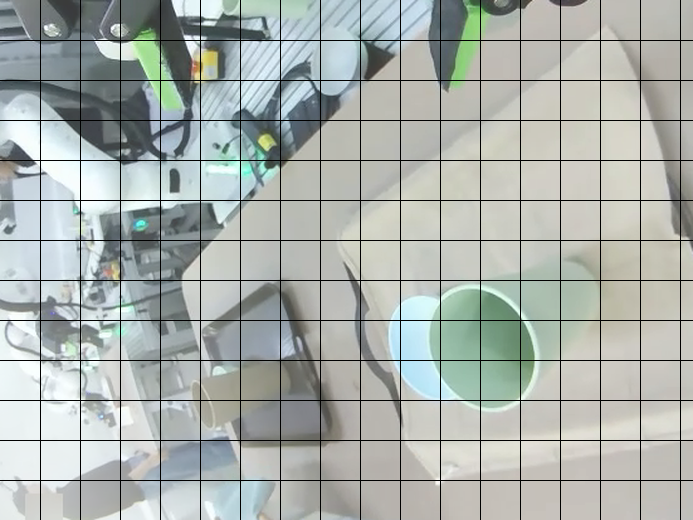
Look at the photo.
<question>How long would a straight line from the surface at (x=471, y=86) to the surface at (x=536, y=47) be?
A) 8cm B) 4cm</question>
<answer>A) 8cm</answer>
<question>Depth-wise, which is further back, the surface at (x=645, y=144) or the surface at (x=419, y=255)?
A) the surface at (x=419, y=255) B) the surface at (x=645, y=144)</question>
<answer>A) the surface at (x=419, y=255)</answer>
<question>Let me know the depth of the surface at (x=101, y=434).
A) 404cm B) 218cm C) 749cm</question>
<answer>A) 404cm</answer>
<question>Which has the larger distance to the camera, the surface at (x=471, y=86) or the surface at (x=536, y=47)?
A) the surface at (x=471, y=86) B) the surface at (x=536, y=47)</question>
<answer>A) the surface at (x=471, y=86)</answer>
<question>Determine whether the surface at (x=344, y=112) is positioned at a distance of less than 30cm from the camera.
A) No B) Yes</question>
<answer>A) No</answer>
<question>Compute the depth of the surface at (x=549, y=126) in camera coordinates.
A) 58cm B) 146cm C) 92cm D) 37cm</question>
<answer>D) 37cm</answer>
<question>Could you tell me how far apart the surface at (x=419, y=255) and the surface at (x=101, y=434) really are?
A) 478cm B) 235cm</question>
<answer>A) 478cm</answer>
